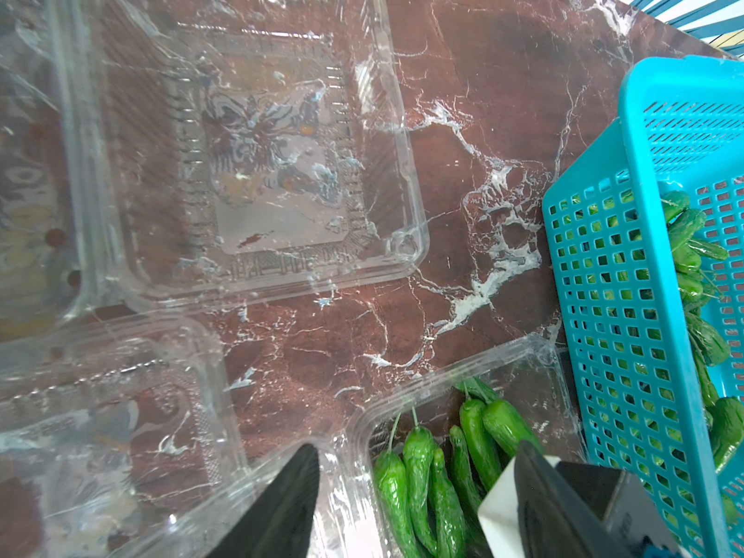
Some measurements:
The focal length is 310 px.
| gripper advance needed to reach the teal basket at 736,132 | 22.5 cm |
| the pepper at 482,450 lateral position vs fingertips | right: 4.4 cm |
| hand lateral shift for the teal basket | right: 27.3 cm |
| Tool tip up/down in camera frame to the teal basket | up |
